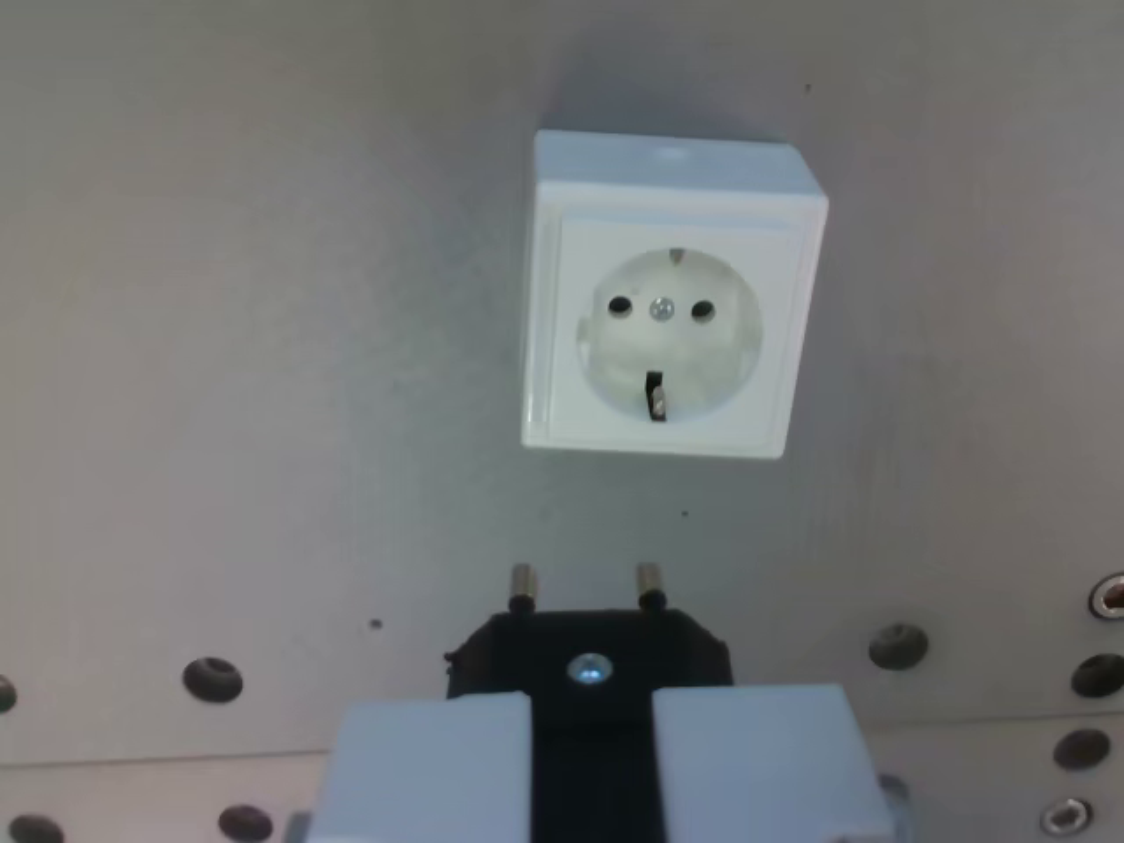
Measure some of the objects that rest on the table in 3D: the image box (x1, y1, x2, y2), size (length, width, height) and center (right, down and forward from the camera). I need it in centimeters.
white power socket: [522, 130, 827, 458], [6.1, 5.9, 5.3], [2.2, -3.1, 24.7] cm

